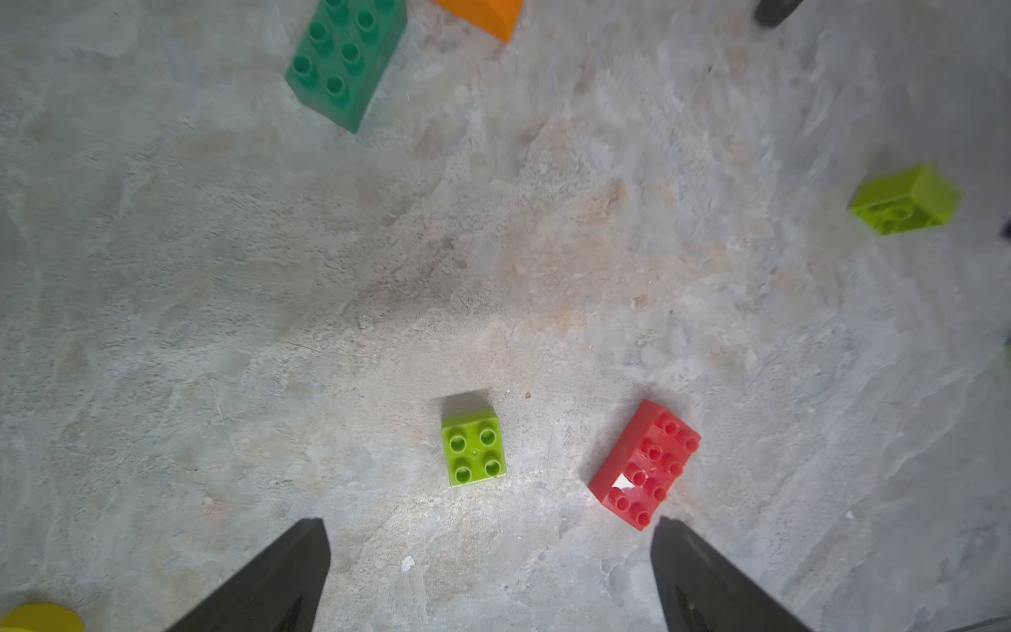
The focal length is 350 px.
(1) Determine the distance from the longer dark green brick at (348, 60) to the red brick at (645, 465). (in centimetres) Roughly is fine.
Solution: ~24 centimeters
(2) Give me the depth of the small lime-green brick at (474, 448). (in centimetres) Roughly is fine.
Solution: ~19 centimeters
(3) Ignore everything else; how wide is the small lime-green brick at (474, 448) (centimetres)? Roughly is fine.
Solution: ~3 centimeters
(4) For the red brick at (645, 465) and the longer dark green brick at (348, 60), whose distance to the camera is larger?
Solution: the red brick
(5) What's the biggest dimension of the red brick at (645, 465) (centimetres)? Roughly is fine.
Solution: ~6 centimeters
